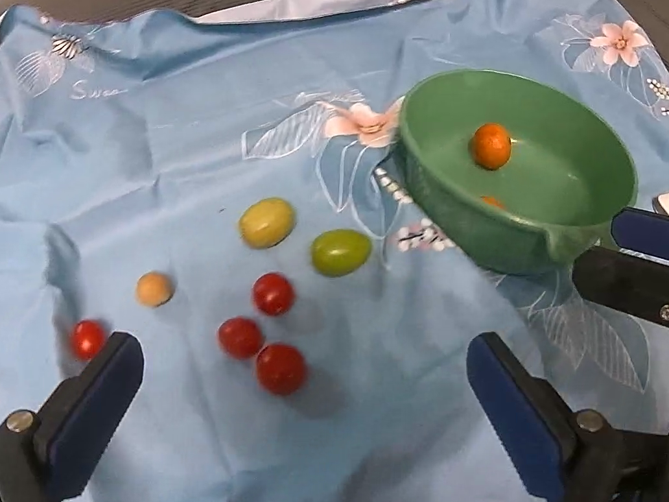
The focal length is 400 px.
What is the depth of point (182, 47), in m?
0.518
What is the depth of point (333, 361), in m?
0.245
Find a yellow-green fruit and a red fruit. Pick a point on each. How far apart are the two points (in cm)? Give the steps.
Yellow-green fruit: at (267, 223), depth ≈ 29.5 cm
Red fruit: at (270, 293), depth ≈ 26.1 cm
Gap across the image ≈ 4.7 cm
Depth gap = 29.5 - 26.1 = 3.4 cm
Total distance = √(gap across the image² + depth gap²) = √(4.7² + 3.4²) = 5.8 cm
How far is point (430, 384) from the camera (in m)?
0.208
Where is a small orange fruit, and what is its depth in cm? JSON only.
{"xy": [490, 144], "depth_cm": 33.6}
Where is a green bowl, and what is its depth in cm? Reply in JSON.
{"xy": [566, 179], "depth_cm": 32.9}
